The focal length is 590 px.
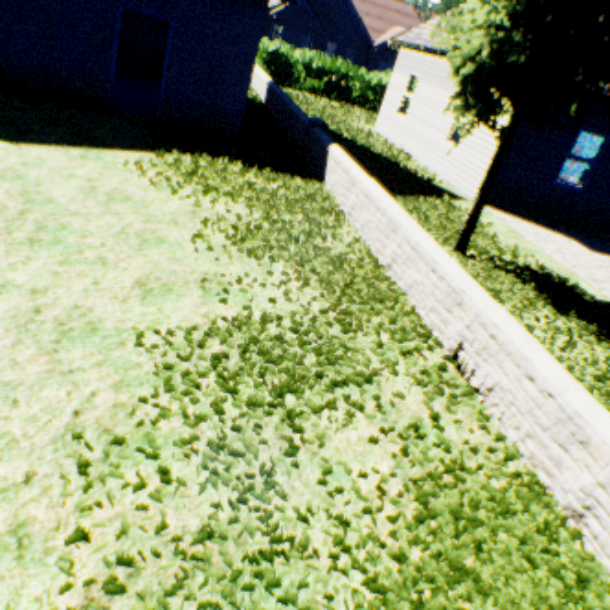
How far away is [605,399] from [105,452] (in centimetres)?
580

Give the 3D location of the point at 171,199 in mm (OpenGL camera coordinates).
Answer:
(-2137, 1646, -9402)

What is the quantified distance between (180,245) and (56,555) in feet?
16.9

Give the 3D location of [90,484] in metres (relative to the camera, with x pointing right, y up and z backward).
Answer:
(-1.36, -1.14, -3.59)

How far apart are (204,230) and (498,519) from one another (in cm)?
561

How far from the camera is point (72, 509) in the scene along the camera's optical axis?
342cm

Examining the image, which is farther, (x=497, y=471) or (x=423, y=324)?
(x=423, y=324)

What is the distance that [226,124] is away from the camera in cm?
1487

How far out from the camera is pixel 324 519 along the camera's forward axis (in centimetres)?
398

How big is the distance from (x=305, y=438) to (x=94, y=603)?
223 cm

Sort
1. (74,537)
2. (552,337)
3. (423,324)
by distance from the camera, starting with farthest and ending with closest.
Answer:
(552,337), (423,324), (74,537)

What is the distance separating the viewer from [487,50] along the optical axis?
992cm

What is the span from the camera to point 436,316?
7.43 m

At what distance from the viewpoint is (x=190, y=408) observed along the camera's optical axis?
465 centimetres

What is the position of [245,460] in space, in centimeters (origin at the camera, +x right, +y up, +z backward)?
(-45, -116, -427)

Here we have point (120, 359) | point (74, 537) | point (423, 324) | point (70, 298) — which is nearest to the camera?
point (74, 537)

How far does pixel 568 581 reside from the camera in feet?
13.4

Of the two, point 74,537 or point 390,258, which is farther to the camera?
point 390,258

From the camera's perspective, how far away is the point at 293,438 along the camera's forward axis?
15.1 feet

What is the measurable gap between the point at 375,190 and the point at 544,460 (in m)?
6.26

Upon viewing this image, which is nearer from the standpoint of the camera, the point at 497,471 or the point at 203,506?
the point at 203,506

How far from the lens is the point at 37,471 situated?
3604 mm

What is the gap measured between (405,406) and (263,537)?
2410mm
